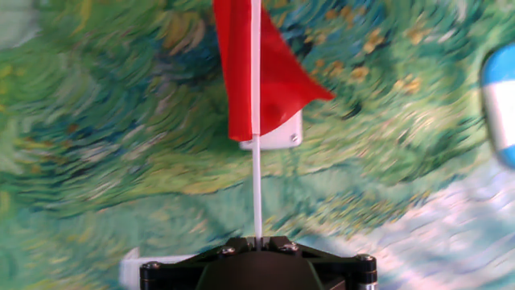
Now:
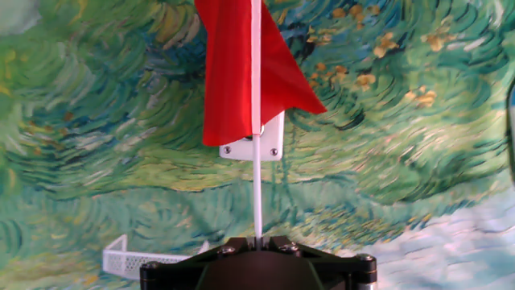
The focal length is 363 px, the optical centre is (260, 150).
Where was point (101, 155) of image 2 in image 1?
[108, 165]
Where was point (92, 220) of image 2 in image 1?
[100, 235]
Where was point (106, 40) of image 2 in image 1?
[111, 49]
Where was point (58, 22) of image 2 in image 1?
[56, 35]
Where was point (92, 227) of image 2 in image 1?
[99, 244]
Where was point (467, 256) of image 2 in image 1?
[464, 226]
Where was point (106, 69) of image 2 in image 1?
[112, 77]
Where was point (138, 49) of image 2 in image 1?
[143, 57]
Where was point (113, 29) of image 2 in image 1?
[115, 39]
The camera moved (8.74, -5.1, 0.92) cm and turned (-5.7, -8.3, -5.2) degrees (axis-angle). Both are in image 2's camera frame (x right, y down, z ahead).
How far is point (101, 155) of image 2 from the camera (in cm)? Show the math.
In image 1: (108, 165)
Lens distortion: small
Corrected for the turn = (108, 165) rotated by (5.7, 8.3, 5.2) degrees = (167, 118)
Shift in x = 167 − 101 = 66 px
Pixels from centre = 167 − 260 = -93 px
Depth = (focal length × move right − pixels from centre × move ahead) / shift = (363 × 8.74 − (-93) × 0.92) / 66 = (3172.62 − (-85.56)) / 66 = 3258.18 / 66 = 49.4 cm
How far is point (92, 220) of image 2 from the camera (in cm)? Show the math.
In image 1: (100, 235)
Lens distortion: small
Corrected for the turn = (100, 235) rotated by (5.7, 8.3, 5.2) degrees = (156, 183)
Shift in x = 156 − 92 = 64 px
Pixels from centre = 156 − 260 = -104 px
Depth = (focal length × move right − pixels from centre × move ahead) / shift = (363 × 8.74 − (-104) × 0.92) / 64 = (3172.62 − (-95.68)) / 64 = 3268.3 / 64 = 51.1 cm
